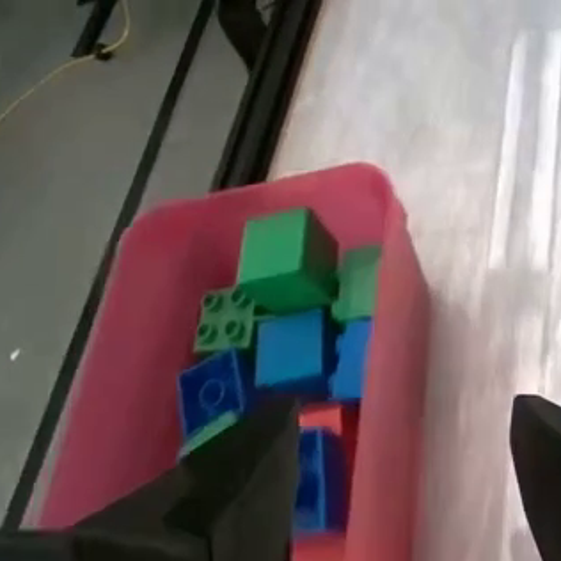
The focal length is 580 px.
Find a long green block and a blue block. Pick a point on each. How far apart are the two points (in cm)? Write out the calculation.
Long green block: at (354, 308), depth: about 23.1 cm
Blue block: at (322, 489), depth: about 19.3 cm
Offset in the image plane: about 6.3 cm
Depth offset = 23.1 - 19.3 = 3.8 cm
Straight-line distance = sqrt(offset in the image plane^2 + depth offset^2) = sqrt(6.3^2 + 3.8^2) = 7.4 cm
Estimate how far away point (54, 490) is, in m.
0.212
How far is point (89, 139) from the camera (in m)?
2.076
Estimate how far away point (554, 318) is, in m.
0.225
